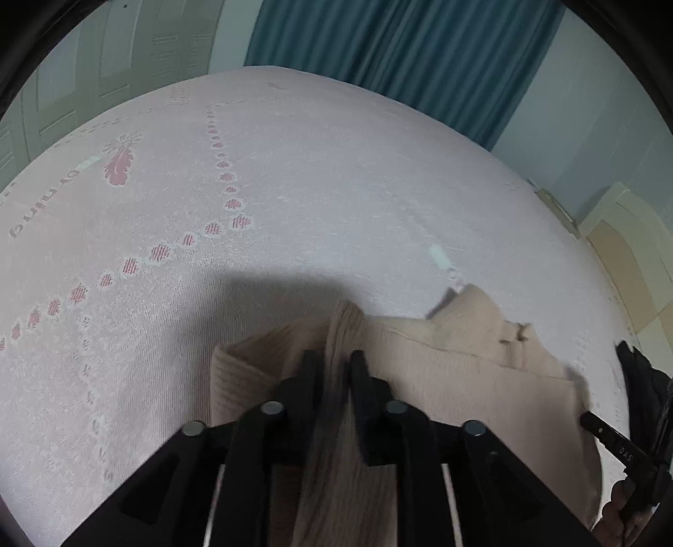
camera-to-point at 405,209 distance (millimetres) = 301
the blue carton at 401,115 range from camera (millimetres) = not in view
pink patterned bedspread in frame = yes
depth at the point at 475,319 (millimetres) = 201
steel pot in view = no
